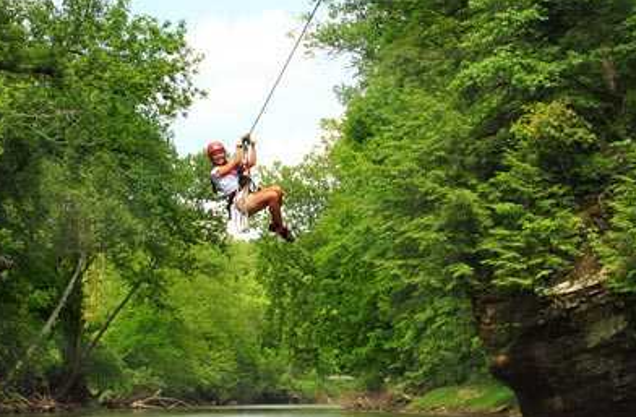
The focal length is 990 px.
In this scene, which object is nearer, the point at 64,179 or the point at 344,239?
the point at 64,179

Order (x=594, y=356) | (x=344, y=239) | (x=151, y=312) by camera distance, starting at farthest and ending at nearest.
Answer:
(x=151, y=312)
(x=344, y=239)
(x=594, y=356)

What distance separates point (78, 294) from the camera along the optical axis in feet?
180

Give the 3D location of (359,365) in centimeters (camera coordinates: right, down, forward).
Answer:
(214, 814, 5082)

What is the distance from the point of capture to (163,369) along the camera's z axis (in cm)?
7479

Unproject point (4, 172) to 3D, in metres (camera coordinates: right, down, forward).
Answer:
(-9.76, -1.10, 31.23)

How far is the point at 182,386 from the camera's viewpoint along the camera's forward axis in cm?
7742

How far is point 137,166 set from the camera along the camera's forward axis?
26627mm

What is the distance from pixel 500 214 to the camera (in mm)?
21048

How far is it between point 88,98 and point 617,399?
12385mm

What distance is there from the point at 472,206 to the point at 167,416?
1093 inches

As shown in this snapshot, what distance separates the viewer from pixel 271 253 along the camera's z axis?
58.4 m

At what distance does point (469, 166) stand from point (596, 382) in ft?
19.4

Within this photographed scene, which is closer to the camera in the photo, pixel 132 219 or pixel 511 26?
pixel 511 26

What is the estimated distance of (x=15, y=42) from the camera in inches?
768

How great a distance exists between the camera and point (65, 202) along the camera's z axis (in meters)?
32.1

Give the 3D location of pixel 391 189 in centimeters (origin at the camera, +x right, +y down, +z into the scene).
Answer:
(181, -47, 2423)

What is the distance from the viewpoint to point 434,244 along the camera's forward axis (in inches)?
856

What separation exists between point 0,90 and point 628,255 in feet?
65.4

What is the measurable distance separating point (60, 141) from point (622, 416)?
48.6 ft

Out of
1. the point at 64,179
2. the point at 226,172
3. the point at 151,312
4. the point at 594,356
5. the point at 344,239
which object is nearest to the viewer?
the point at 226,172

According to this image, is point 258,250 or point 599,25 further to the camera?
point 258,250

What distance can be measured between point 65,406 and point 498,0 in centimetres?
4025
